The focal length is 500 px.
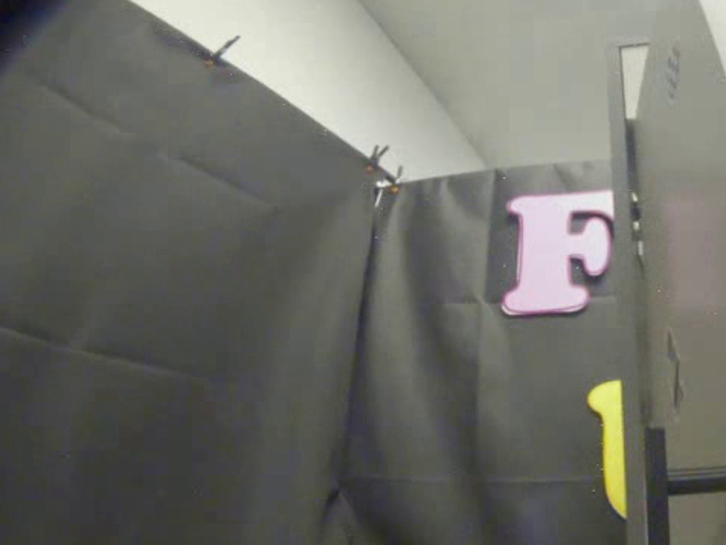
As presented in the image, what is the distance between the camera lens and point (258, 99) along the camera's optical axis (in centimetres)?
115.2

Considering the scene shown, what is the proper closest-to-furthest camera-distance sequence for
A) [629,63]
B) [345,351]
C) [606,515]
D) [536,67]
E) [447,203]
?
[629,63] < [606,515] < [345,351] < [447,203] < [536,67]

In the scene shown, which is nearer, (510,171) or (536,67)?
(510,171)

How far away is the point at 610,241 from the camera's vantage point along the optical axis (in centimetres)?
99.8

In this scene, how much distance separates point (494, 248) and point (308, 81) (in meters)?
1.241

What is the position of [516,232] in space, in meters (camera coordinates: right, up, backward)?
(0.369, 0.114, -1.160)

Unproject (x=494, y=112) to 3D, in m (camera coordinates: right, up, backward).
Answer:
(0.712, 1.158, -2.892)

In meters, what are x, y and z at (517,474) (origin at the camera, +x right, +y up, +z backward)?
(0.281, -0.446, -0.841)

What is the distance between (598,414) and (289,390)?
639 mm

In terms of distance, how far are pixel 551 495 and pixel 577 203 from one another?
772mm

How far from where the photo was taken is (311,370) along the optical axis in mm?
1075

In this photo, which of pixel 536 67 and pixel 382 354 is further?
pixel 536 67

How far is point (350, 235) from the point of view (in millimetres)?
1317

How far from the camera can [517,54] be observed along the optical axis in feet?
7.830

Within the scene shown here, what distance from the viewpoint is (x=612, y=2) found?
1.856 m

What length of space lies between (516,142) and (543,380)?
261.4 centimetres

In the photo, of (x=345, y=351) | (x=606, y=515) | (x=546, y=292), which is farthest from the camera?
(x=345, y=351)

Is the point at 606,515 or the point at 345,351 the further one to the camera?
the point at 345,351

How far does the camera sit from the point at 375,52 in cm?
234.6

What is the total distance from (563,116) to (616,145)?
2.623m

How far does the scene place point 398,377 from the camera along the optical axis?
1.085 metres

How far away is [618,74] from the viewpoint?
0.509 m

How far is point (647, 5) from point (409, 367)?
7.130ft
